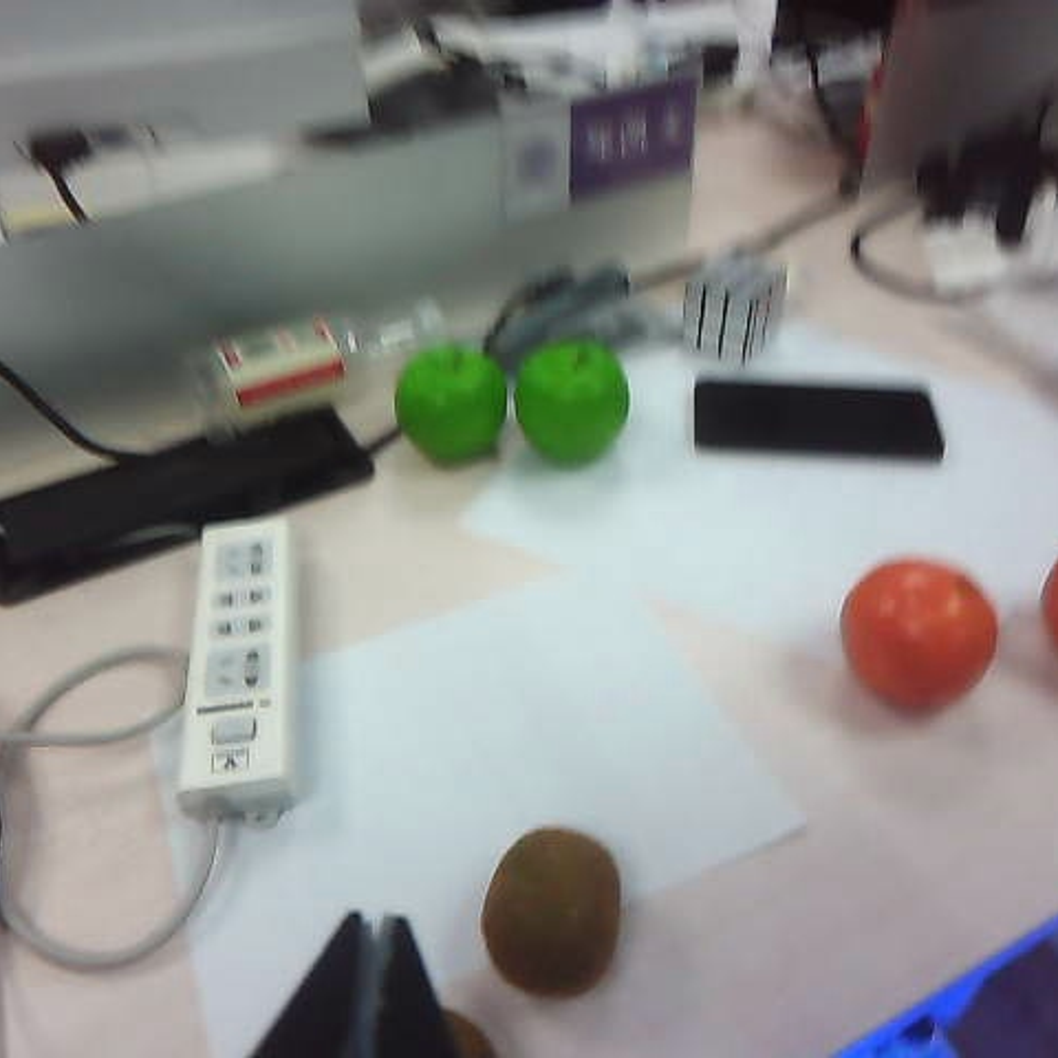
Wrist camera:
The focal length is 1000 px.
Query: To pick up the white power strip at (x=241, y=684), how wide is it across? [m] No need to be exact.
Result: 0.06
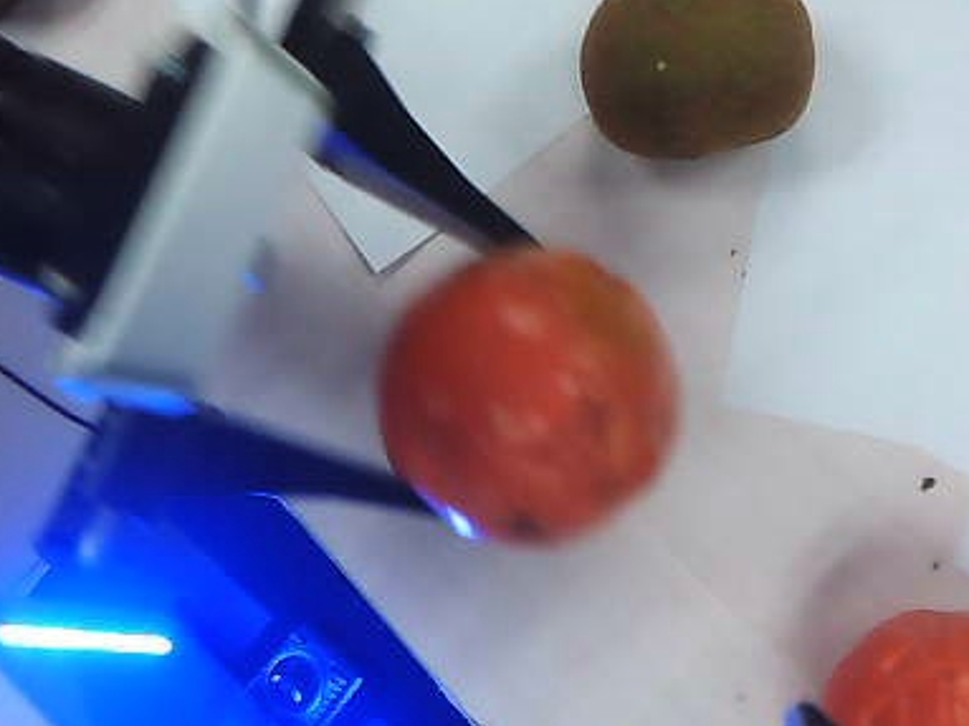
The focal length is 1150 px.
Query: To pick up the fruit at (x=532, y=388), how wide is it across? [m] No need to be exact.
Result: 0.07
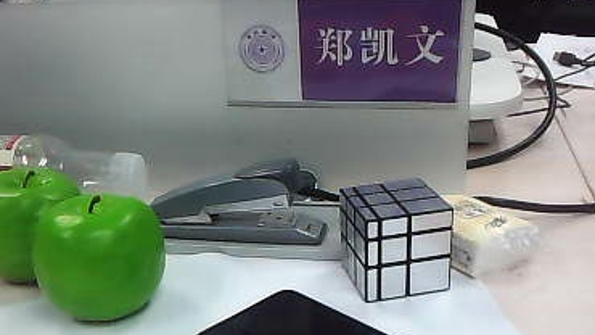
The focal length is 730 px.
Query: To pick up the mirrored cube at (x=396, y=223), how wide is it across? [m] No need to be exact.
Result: 0.07
